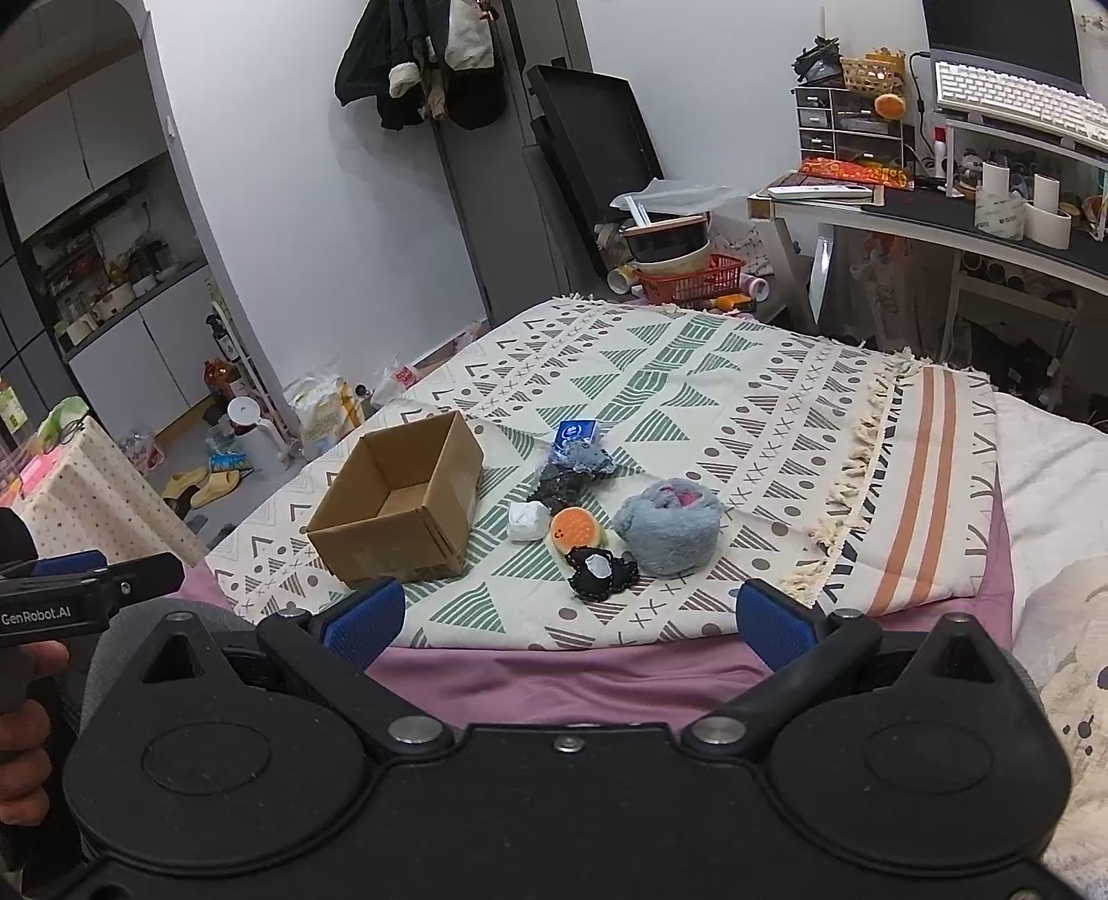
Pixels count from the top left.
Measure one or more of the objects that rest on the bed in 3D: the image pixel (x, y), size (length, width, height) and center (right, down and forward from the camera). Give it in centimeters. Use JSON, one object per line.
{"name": "white crumpled tissue", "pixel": [529, 521], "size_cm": [4.3, 3.4, 3.4], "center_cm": [-2.7, 8.2, 55.5]}

